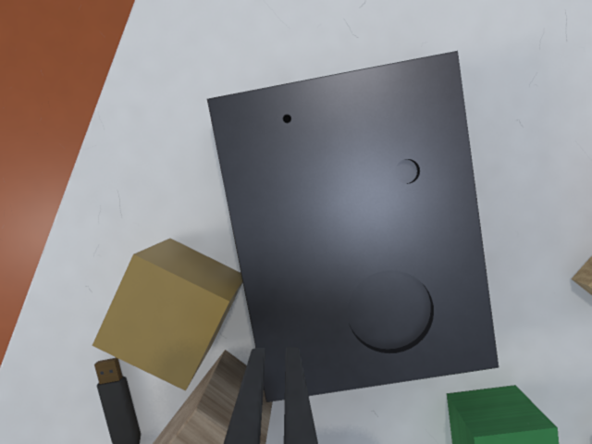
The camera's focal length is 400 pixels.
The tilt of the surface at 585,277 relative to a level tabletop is 90°.
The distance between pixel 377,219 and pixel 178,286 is 9.3 cm.
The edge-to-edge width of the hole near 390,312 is 4.0 cm.
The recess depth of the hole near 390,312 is 0.5 cm.
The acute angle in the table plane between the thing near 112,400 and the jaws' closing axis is 80°.
